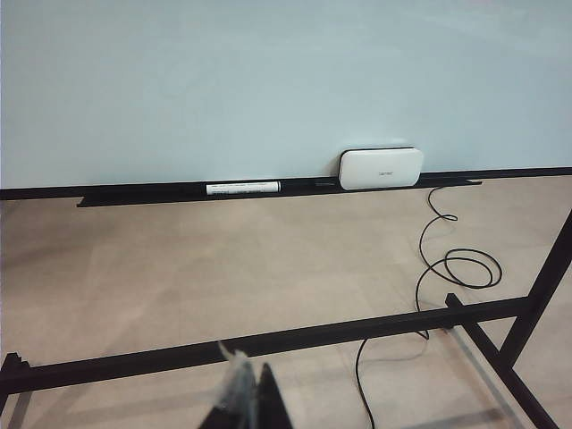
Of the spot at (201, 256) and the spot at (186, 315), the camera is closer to the spot at (186, 315).
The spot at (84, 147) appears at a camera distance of 0.53 meters.
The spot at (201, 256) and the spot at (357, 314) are 0.64 meters apart.
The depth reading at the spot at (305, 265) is 1.55 meters.
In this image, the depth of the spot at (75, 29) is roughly 0.46 meters.
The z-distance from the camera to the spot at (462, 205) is 2.01 meters.
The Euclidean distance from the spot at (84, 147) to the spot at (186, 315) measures 0.89 meters.
